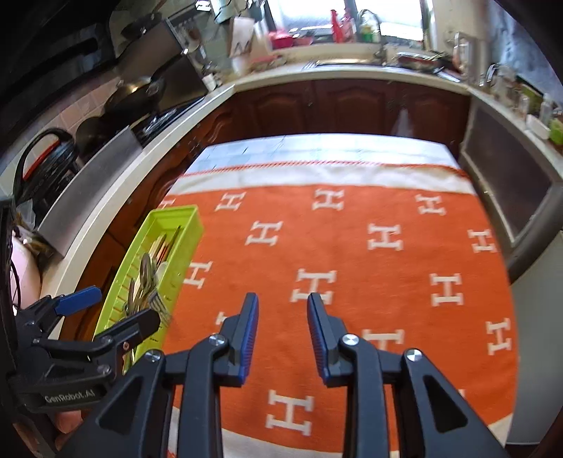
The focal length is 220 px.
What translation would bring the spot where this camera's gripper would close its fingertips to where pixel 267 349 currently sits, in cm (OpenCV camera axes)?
(-1.7, 8.1, 9.0)

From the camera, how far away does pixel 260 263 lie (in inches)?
11.39

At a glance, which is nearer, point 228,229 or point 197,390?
point 197,390

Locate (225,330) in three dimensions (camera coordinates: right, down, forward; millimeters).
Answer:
(-26, 40, 90)

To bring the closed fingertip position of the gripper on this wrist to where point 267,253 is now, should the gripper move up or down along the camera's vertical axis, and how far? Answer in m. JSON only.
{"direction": "up", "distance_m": 0.022}

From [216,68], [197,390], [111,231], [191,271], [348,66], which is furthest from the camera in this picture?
[216,68]

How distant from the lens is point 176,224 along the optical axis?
1.181 feet

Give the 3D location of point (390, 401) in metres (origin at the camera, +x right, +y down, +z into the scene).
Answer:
(0.111, 0.161, 0.155)

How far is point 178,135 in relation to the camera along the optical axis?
1.708ft

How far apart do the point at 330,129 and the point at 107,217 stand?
927mm

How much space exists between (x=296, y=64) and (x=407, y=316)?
51.16 inches

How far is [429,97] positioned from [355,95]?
0.345m

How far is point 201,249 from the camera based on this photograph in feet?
1.073

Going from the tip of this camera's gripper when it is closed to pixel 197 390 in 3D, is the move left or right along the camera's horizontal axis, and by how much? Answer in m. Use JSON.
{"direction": "left", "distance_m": 0.028}

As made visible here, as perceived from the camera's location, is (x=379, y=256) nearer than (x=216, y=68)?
Yes

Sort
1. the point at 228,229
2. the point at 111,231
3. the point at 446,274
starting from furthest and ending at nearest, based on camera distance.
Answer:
the point at 111,231
the point at 228,229
the point at 446,274

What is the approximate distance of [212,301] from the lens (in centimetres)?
26.8

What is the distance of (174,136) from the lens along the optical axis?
19.83 inches

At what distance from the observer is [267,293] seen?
0.261 metres

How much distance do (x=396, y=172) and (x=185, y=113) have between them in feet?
2.228

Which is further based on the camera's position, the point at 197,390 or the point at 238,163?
the point at 238,163

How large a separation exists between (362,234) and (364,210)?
0.048 metres

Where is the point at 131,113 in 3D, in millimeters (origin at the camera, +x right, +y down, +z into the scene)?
(-533, -458, 518)

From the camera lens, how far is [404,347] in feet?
0.610

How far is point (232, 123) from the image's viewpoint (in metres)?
0.834

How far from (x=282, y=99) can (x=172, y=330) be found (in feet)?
3.116

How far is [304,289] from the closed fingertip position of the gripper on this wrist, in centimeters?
12.9
